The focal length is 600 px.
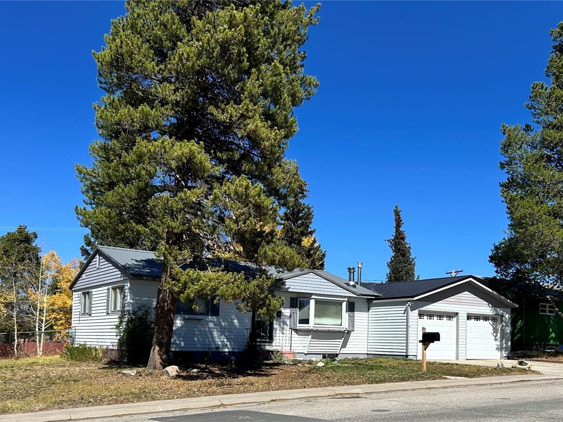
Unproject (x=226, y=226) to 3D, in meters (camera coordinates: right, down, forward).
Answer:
(-1.49, 0.43, 16.44)

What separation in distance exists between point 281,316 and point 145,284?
6124 millimetres

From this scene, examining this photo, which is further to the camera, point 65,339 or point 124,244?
point 65,339

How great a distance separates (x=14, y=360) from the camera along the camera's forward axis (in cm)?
2791

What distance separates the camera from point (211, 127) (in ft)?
60.9

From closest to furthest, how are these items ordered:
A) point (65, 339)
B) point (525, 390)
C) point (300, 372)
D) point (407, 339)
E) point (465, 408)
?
point (465, 408), point (525, 390), point (300, 372), point (407, 339), point (65, 339)

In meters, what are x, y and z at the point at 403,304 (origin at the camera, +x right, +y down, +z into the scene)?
(5.45, 4.19, 26.94)

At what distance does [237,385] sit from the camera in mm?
16779

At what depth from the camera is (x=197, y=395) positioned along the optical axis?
15.0m

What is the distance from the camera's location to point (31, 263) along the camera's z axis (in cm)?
4142

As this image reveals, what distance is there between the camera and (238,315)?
25010 mm

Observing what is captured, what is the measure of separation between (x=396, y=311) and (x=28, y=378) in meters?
15.5

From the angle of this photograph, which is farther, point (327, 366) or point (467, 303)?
point (467, 303)

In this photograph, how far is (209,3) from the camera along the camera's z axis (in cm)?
1858

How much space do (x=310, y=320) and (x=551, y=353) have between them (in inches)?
550

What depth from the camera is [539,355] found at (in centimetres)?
2976

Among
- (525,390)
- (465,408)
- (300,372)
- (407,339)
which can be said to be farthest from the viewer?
(407,339)

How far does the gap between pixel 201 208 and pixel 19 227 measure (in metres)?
36.4

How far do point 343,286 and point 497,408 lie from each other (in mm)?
16039

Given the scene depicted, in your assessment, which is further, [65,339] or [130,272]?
[65,339]

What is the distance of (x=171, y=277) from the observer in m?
17.7

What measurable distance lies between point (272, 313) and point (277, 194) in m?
3.83

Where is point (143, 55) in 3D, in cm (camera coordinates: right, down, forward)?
(-393, -444, 1730)
